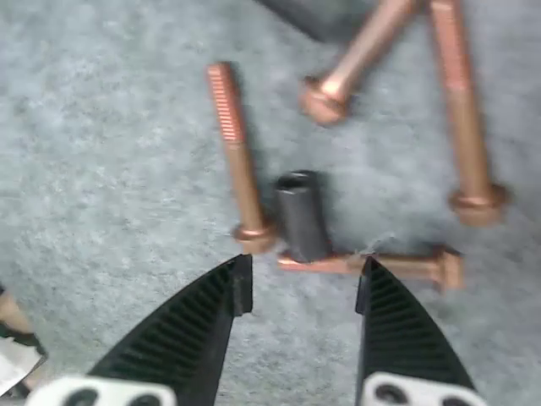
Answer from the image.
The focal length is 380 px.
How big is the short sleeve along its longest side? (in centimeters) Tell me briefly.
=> In the real world, the longest dimension of the short sleeve is about 3.8 cm.
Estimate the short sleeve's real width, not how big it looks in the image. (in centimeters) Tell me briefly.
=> Measured across, the short sleeve comes to 1.7 cm.
